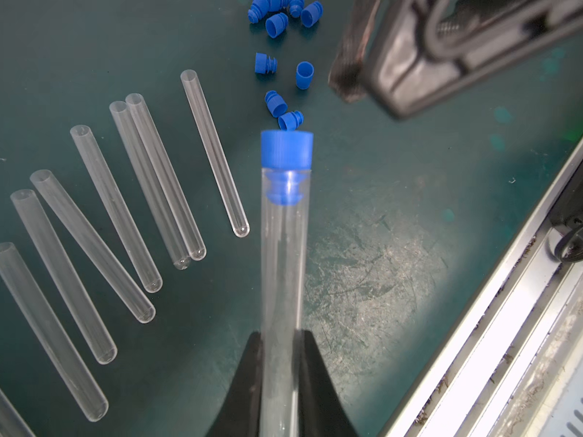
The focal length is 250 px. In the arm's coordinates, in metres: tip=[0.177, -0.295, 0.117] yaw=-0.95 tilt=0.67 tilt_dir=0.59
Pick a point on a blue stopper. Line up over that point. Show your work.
Blue stopper: at (287, 149)
Going straight down, the gripper lands at: (277, 307)
Offset right in the image ≈ 0.001 m
Offset up in the image ≈ 0.062 m
Image right, in the arm's axes = (cos(yaw), sin(yaw)) = (cos(-0.95), sin(-0.95)) = (0.582, -0.813)
Image up, in the arm's axes = (-sin(yaw), cos(yaw)) = (0.813, 0.582)
Move = offset right * image right + offset up * image up = 0.001 * (0.582, -0.813) + 0.062 * (0.813, 0.582) = (0.051, 0.035) m
Goal = tip + move = (0.177, -0.295) + (0.051, 0.035) = (0.228, -0.260) m
Length of the move = sqrt(0.051^2 + 0.035^2) = 0.062 m
Lined up already (within 0.02 m)? 0.062 >= 0.02, so no
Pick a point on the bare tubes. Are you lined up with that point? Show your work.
Bare tubes: at (115, 207)
Going straight down, the gripper lands at: (277, 307)
Offset right in the image ≈ -0.137 m
Offset up in the image ≈ 0.077 m
Image right, in the arm's axes = (cos(yaw), sin(yaw)) = (cos(-0.95), sin(-0.95)) = (0.582, -0.813)
Image up, in the arm's axes = (-sin(yaw), cos(yaw)) = (0.813, 0.582)
Move = offset right * image right + offset up * image up = -0.137 * (0.582, -0.813) + 0.077 * (0.813, 0.582) = (-0.017, 0.156) m
Goal = tip + move = (0.177, -0.295) + (-0.017, 0.156) = (0.160, -0.139) m
Length of the move = sqrt((-0.017)^2 + 0.156^2) = 0.157 m
Lined up (within 0.02 m)? 0.157 >= 0.02, so no
